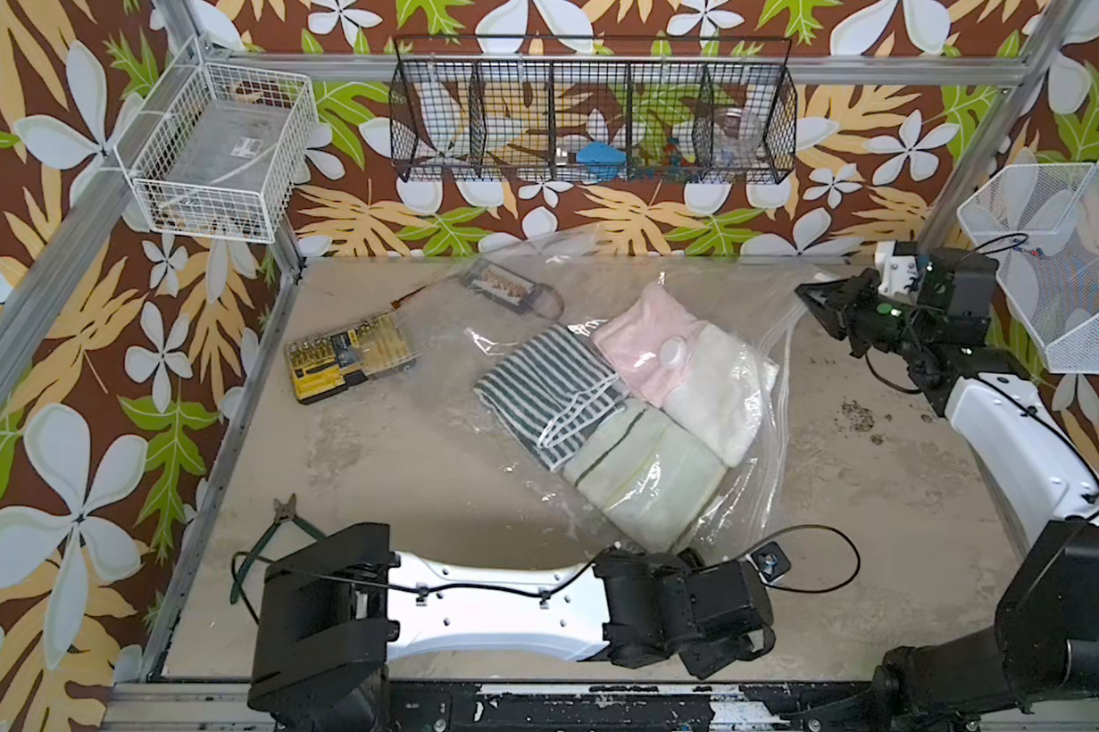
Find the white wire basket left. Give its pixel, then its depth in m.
(209, 143), 0.890 m
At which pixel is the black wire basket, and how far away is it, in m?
(487, 110), 0.994 m
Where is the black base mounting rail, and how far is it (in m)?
(528, 723), 0.765 m
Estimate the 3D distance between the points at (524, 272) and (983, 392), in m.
0.787
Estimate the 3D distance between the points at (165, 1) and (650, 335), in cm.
82.7
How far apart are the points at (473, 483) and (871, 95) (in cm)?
84.3
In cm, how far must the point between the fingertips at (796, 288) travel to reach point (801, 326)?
5.2
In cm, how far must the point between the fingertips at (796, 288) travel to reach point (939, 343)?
20.5
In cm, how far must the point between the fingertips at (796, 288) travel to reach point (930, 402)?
24.0
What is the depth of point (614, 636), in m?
0.509
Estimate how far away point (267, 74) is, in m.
0.926
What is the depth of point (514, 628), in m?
0.474
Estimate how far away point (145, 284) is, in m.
0.847
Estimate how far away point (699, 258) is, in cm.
127.7
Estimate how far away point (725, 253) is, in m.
1.271
